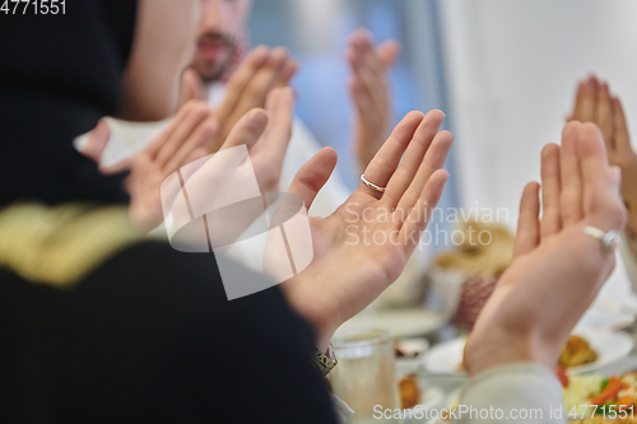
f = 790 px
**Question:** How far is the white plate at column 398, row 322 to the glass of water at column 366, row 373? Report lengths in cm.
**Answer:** 51.4 cm.

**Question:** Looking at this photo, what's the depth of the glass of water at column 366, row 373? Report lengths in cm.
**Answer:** 88.3 cm.

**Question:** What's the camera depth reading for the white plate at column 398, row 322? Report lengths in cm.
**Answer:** 138.9 cm.

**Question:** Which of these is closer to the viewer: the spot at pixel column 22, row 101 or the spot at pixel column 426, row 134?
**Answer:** The spot at pixel column 22, row 101.

